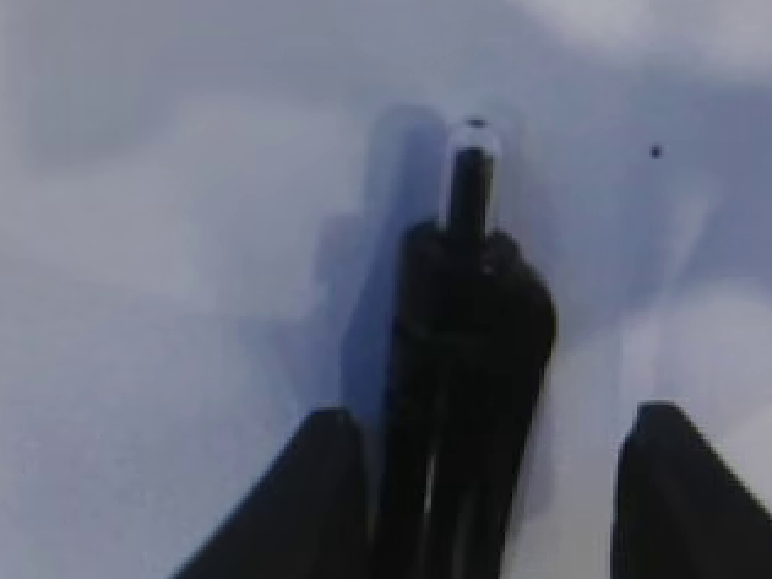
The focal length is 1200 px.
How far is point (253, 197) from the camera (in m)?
0.115
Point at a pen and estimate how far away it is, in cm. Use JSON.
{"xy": [474, 329], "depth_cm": 11.1}
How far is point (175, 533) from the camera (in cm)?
12.7
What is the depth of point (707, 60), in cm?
11.5
